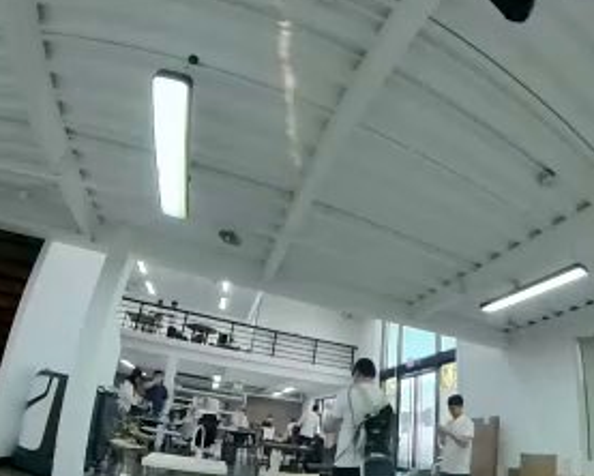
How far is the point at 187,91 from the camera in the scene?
5.087 ft

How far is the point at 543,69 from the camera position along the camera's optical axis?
1286 mm

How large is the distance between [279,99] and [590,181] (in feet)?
6.635

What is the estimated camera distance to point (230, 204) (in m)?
2.730

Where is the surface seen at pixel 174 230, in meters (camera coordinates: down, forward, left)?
(-0.098, 3.183, 1.165)

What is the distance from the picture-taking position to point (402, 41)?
4.263 ft

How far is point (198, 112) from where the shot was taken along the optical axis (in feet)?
6.581

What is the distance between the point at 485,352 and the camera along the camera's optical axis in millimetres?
4066

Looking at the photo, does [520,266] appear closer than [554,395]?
Yes

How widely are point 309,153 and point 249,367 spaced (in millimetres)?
3235

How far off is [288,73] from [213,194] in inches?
47.87

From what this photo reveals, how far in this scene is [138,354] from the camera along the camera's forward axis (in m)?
4.789

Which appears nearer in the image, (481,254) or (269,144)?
(269,144)

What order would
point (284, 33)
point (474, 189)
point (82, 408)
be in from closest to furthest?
point (284, 33) → point (474, 189) → point (82, 408)

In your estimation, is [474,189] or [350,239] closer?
[474,189]

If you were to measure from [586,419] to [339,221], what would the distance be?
12.438 ft

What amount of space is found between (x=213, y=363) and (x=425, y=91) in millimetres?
4132

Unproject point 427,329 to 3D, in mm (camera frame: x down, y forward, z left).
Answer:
(1093, 3669, -1608)

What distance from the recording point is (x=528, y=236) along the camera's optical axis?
2284 mm

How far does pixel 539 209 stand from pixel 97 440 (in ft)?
15.326

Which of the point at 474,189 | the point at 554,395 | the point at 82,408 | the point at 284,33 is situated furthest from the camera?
the point at 554,395

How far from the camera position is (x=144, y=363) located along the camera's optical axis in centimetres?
475.9

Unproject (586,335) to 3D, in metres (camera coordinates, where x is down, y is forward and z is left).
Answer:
(1.015, 2.859, -3.527)
